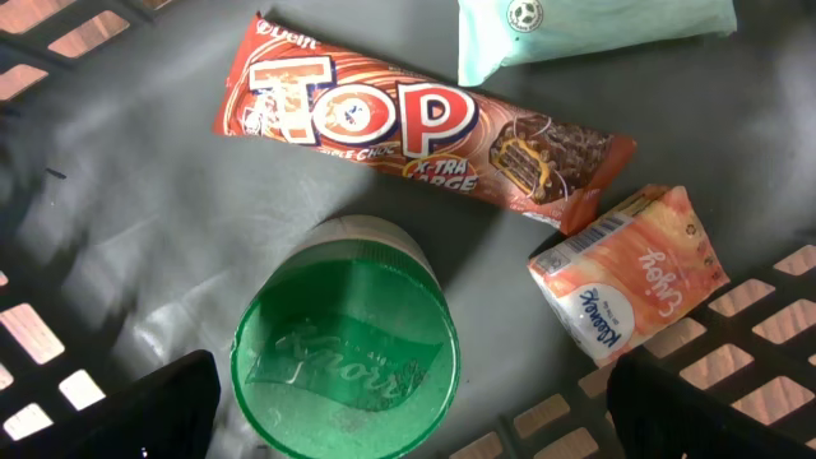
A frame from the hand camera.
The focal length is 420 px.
Q: Suppose a caption reads 'the teal packet at pixel column 517, row 32 appears on the right side of the green round lid'. Is the caption in error?
A: No.
Q: If the green round lid tows the teal packet at pixel column 517, row 32 behind it, which way is the pair heading in the image, left or right?
A: Left.
Q: Which half, bottom or top, does the small orange packet at pixel column 625, row 278 occupy after the frame is given a three-quarter turn anticlockwise?
A: Bottom.
Q: Panning which way, left or right, would bring the small orange packet at pixel column 625, row 278 through the centre of the view before it exits?
A: Right.
